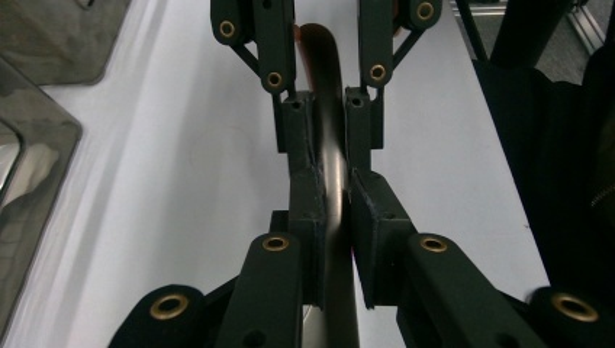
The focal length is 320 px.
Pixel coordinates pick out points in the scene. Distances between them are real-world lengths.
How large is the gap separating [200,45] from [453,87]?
0.606ft

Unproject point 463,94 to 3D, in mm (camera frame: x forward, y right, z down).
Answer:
(205, 102, -52)

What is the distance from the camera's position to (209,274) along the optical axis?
6.40 inches

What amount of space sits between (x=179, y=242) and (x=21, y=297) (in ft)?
0.268

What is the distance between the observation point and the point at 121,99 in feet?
0.717

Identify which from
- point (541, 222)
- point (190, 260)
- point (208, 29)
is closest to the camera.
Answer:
point (190, 260)

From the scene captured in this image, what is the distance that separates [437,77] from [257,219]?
5.98 inches

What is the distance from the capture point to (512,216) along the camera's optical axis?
16.7cm

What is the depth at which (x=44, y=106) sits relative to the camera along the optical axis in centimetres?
17.8

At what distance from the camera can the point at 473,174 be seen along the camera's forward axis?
17.9 cm

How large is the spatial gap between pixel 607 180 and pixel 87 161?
0.317 metres

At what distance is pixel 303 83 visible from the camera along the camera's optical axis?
0.707 ft

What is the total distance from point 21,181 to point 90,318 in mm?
79

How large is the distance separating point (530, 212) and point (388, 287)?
0.197 meters

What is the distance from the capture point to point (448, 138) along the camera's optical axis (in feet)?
0.626

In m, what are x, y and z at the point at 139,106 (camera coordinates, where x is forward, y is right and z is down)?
(0.215, -0.115, -0.046)

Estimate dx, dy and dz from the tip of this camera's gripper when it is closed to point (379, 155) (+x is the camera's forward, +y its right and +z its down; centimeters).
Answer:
(7.5, 3.3, -1.8)

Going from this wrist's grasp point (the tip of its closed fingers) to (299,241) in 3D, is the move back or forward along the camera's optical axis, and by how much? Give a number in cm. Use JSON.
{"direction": "back", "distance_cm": 4.1}

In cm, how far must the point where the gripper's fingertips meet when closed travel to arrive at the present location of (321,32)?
6.8

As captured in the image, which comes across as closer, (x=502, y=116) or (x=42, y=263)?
(x=42, y=263)

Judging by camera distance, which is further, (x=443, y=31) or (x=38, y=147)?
(x=443, y=31)

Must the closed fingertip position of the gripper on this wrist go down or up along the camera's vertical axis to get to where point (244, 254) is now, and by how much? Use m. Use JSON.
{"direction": "down", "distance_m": 0.035}

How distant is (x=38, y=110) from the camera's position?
0.174 m

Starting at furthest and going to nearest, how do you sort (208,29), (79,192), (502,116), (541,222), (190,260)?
(502,116)
(208,29)
(541,222)
(79,192)
(190,260)

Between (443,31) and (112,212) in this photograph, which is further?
(443,31)

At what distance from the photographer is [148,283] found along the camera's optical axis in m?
0.162

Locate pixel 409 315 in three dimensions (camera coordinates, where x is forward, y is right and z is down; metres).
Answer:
(0.069, 0.023, 0.031)
